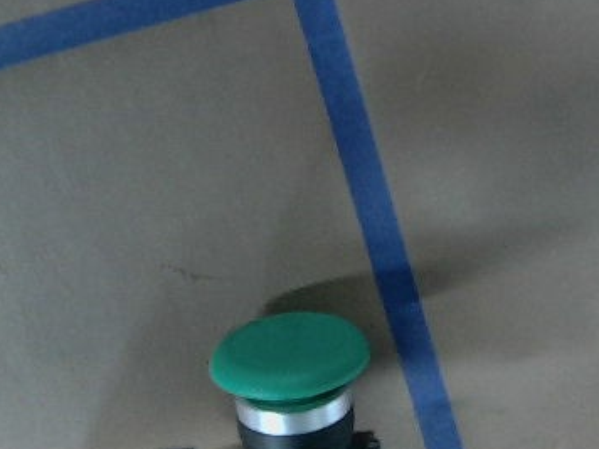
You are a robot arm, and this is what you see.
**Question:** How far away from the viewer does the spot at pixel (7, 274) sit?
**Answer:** 0.216 metres

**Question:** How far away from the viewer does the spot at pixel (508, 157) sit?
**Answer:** 0.201 metres

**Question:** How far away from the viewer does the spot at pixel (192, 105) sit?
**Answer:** 0.202 metres

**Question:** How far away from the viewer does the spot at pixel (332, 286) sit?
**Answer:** 0.212 metres

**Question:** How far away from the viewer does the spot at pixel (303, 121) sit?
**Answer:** 0.201 metres

